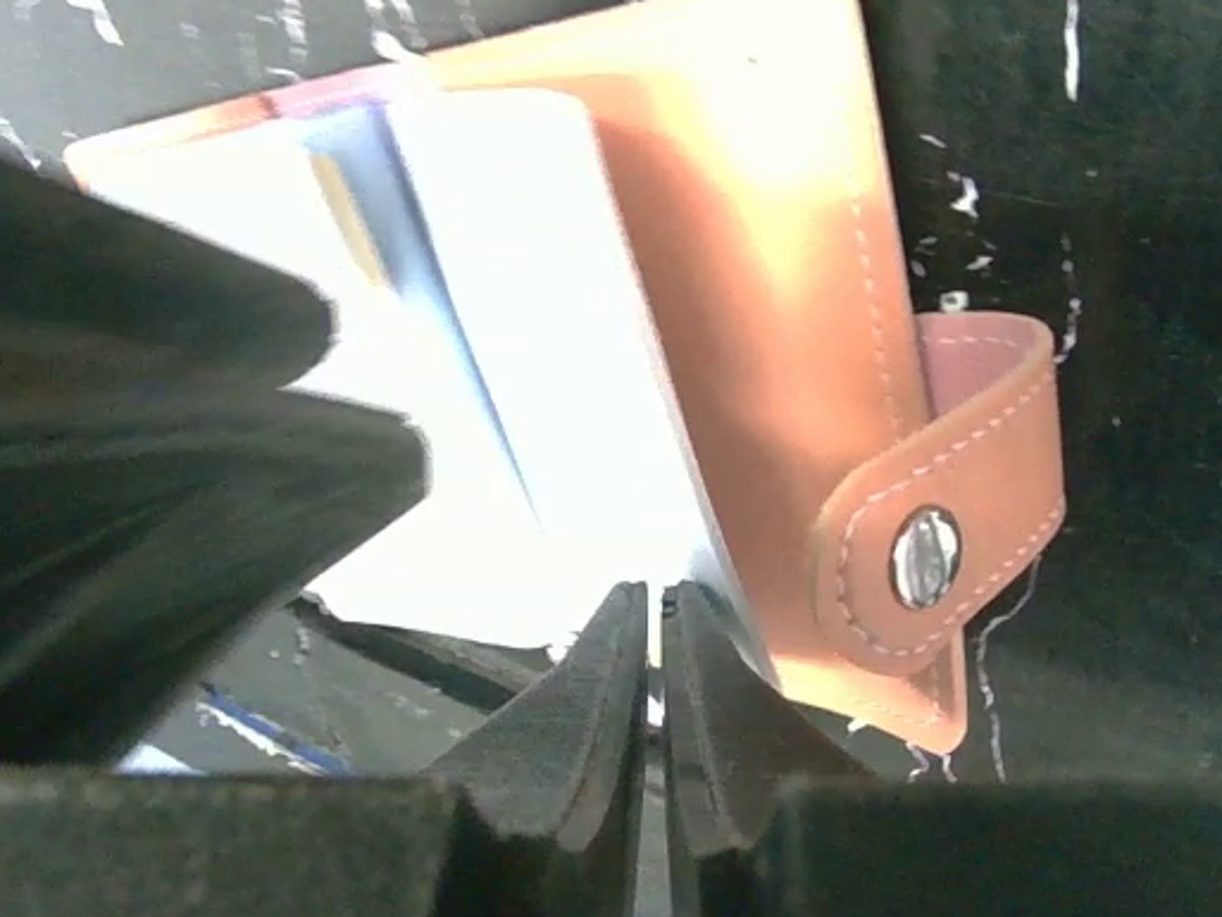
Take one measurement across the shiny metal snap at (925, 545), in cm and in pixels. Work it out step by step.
Physical size: about 1.1 cm
Edges: (925, 508), (925, 608)
Size in the image = 608 - 508 = 100 px
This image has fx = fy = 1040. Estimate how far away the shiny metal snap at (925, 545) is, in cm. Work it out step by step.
Distance = focal length * physical size / size in the image = 1040 * 1.1 / 100 = 11.4 cm
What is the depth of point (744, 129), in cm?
11.9
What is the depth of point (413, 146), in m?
0.140
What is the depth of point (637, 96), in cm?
12.4
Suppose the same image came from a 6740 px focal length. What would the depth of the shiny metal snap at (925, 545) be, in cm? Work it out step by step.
Distance = focal length * physical size / size in the image = 6740 * 1.1 / 100 = 74.1 cm
